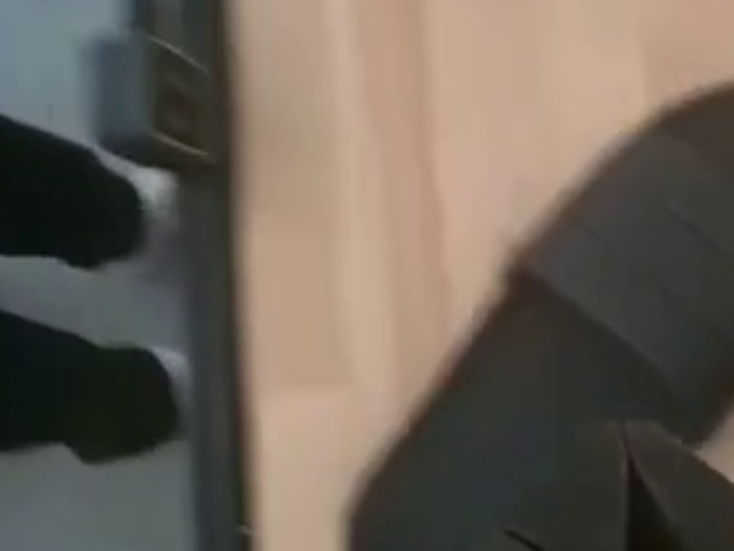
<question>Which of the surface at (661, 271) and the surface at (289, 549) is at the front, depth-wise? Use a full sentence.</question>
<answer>When the surface at (661, 271) and the surface at (289, 549) are compared by distance to the camera, the closer is the surface at (661, 271).</answer>
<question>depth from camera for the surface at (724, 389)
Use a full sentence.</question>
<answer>The camera depth at the surface at (724, 389) is 26.6 centimeters.</answer>
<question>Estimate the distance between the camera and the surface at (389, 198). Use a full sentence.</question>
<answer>Judging by eye, the surface at (389, 198) is 38.7 centimeters from the camera.</answer>
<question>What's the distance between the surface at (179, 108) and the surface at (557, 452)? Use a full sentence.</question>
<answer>The Euclidean distance from the surface at (179, 108) to the surface at (557, 452) measures 21.9 centimeters.</answer>
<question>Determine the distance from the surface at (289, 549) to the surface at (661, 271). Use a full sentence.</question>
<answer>The distance from the surface at (289, 549) to the surface at (661, 271) is 21.1 centimeters.</answer>
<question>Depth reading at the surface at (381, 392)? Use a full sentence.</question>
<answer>Looking through the camera, the surface at (381, 392) is about 37.8 centimeters away.</answer>
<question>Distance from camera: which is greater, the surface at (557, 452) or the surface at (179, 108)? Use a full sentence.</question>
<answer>Of the surface at (557, 452) and the surface at (179, 108), the more remote from the camera is the surface at (179, 108).</answer>
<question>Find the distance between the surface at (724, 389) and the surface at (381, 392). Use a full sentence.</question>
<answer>The surface at (724, 389) and the surface at (381, 392) are 15.8 centimeters apart.</answer>
